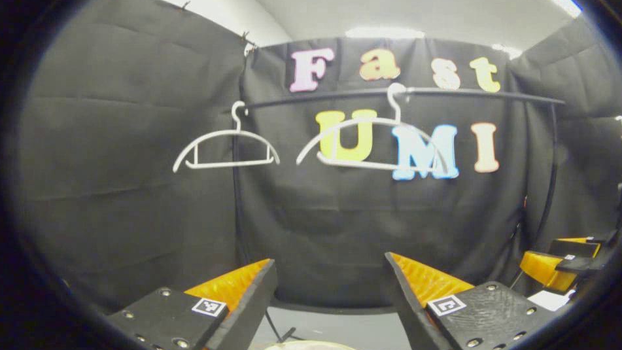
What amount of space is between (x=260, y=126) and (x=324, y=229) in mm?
758

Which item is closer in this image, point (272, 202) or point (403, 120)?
point (403, 120)

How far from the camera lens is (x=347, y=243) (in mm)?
1037

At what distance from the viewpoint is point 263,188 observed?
1.163 m

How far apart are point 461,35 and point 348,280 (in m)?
3.268

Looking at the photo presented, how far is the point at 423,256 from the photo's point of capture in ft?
3.097

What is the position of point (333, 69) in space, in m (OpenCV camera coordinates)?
(0.125, -0.696, 1.066)

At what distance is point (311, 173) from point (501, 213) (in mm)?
1135

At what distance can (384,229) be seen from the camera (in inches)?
38.76

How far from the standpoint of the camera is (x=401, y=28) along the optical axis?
1899 millimetres

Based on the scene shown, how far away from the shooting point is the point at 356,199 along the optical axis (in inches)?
40.03

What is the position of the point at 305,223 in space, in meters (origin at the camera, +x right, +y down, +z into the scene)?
(-0.030, 0.295, 1.093)

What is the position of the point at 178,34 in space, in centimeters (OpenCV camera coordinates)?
(-72.7, -80.4, 68.8)

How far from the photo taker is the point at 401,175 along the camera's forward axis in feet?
3.093

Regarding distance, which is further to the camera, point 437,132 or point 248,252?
point 248,252

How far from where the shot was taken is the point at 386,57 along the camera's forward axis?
3.142 feet

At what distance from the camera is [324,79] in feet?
3.559

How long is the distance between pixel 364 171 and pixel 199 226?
93.4cm

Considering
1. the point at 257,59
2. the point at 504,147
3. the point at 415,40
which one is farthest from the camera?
the point at 257,59

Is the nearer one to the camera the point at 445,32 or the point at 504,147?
the point at 504,147

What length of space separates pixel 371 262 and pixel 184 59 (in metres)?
1.580

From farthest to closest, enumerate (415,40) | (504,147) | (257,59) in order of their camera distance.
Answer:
1. (257,59)
2. (415,40)
3. (504,147)

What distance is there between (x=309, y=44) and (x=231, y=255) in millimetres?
1595
